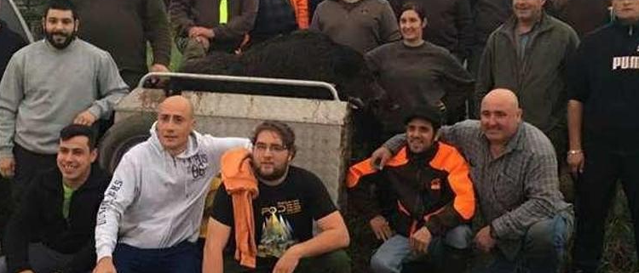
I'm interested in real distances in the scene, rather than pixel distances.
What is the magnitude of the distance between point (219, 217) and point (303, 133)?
0.79m

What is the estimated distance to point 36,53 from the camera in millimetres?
5425

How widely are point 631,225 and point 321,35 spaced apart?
8.12ft

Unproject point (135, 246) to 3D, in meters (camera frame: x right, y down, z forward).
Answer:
(-0.92, 0.55, 4.68)

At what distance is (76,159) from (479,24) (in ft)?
12.0

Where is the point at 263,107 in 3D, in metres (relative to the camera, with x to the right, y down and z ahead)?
(-0.31, -0.16, 5.23)

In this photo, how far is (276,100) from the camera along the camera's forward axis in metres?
5.26

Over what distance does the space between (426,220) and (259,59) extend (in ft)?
4.77

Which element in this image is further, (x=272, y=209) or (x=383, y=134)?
(x=383, y=134)

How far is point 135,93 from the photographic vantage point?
18.1ft

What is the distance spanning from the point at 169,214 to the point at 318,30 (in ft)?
7.56

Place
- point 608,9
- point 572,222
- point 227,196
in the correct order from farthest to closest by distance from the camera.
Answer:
point 608,9, point 572,222, point 227,196

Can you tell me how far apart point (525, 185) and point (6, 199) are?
124 inches

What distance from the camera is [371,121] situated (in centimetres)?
605

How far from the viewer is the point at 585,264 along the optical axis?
5777mm

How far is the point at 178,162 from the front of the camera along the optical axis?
475 centimetres

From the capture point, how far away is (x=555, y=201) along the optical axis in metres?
5.18

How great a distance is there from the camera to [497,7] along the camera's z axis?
23.3 feet

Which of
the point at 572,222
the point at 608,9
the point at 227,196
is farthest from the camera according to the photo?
the point at 608,9

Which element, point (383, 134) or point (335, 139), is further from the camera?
point (383, 134)

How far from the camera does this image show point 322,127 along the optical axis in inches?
199

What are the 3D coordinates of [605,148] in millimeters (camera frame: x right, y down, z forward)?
(1661, 69, 5522)
